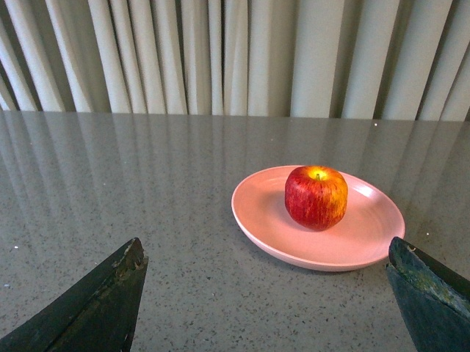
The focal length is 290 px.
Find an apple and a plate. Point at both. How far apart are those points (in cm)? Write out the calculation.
Apple: pixel (316, 198), depth ≈ 30.4 cm
Plate: pixel (356, 243), depth ≈ 31.8 cm
Offset in the image plane ≈ 7.0 cm
Depth offset = 31.8 - 30.4 = 1.4 cm
Total distance = √(offset in the image plane² + depth offset²) = √(7.0² + 1.4²) = 7.1 cm
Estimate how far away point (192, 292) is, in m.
0.263
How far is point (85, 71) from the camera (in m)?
0.688
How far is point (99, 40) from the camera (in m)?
0.633
